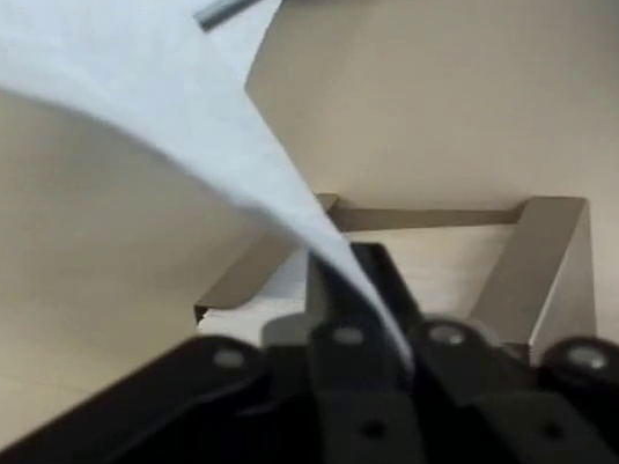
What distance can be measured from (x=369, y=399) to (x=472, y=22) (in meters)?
0.284

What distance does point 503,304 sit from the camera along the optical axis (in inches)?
12.69

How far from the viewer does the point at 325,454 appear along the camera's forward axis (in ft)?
0.313

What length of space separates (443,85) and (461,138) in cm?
2.6

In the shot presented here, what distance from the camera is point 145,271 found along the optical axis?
52.0cm

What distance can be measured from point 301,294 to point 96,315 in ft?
0.793

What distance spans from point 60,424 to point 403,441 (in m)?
0.042

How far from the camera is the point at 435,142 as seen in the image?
1.305 feet

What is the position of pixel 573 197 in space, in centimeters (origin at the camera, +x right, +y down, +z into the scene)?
(11.2, -1.5, 38.5)

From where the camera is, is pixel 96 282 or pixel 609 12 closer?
pixel 609 12

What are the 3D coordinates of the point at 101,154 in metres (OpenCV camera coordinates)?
(-0.123, -0.046, 0.489)

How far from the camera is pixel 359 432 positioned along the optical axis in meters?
0.100

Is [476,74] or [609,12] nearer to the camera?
[609,12]

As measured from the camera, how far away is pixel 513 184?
39.3cm

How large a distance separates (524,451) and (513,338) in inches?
8.28

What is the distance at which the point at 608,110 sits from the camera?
36.1 centimetres

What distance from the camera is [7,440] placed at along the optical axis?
573 millimetres

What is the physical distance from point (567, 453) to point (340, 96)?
320 mm

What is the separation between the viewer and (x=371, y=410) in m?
0.105

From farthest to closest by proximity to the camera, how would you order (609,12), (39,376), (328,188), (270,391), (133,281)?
(39,376)
(133,281)
(328,188)
(609,12)
(270,391)

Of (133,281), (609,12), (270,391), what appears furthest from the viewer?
(133,281)

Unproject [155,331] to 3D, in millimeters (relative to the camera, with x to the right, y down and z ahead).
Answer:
(-100, 64, 541)

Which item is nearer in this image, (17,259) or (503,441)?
(503,441)
